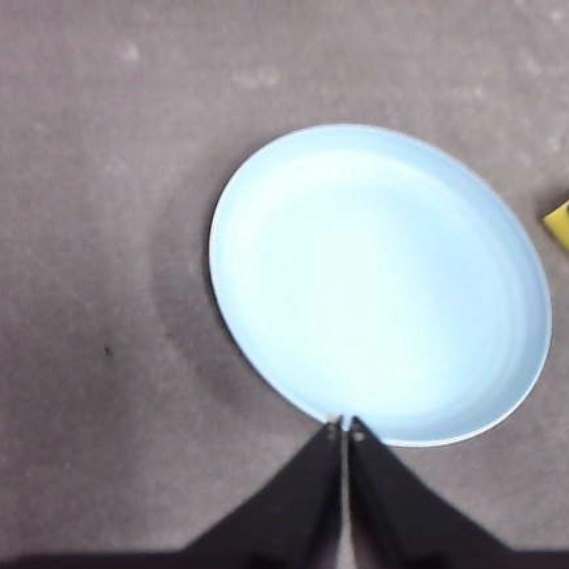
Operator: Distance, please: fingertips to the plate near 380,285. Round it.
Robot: 9 inches.
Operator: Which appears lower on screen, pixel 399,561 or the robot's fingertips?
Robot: Pixel 399,561.
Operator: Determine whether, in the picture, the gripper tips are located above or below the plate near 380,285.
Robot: Below.
